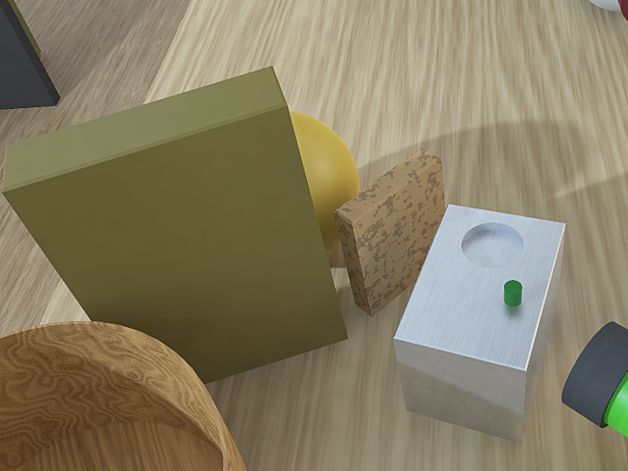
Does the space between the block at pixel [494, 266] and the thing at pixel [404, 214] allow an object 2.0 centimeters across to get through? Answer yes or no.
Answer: no
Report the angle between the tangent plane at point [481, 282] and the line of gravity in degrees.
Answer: roughly 90 deg
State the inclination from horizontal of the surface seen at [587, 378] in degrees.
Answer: roughly 47 deg
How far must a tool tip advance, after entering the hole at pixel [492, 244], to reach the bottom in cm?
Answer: roughly 0.4 centimeters
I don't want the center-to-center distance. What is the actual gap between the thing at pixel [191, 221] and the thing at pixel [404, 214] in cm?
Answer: roughly 0.7 centimeters
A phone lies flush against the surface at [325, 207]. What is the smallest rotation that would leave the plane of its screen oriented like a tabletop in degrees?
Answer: roughly 75 deg
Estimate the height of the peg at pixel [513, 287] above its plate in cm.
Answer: roughly 0.7 centimeters
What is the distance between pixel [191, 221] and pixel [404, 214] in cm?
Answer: roughly 8.5 centimeters
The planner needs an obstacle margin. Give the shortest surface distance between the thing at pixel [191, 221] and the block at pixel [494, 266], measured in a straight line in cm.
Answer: roughly 3.2 centimeters
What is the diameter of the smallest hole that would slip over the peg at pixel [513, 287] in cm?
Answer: roughly 0.5 centimeters
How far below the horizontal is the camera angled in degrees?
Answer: roughly 46 deg
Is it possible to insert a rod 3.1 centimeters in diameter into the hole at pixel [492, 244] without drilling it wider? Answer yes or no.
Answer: no
